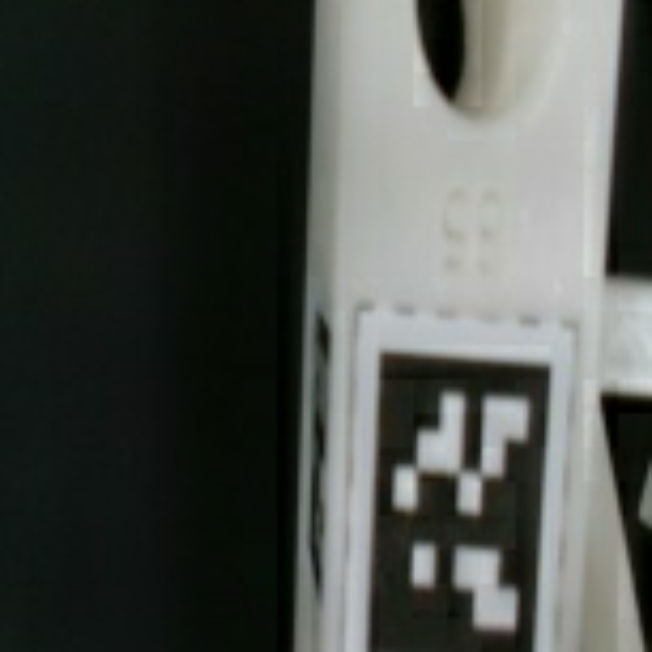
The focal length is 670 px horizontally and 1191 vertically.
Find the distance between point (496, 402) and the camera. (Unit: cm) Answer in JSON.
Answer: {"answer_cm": 7.9}
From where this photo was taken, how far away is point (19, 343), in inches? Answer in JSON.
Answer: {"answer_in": 4.0}
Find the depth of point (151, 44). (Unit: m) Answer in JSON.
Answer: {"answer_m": 0.100}
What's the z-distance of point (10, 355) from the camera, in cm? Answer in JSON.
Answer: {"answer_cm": 10.0}
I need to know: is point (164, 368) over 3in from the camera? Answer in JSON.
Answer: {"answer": true}
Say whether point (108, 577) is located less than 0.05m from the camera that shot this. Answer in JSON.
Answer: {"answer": false}
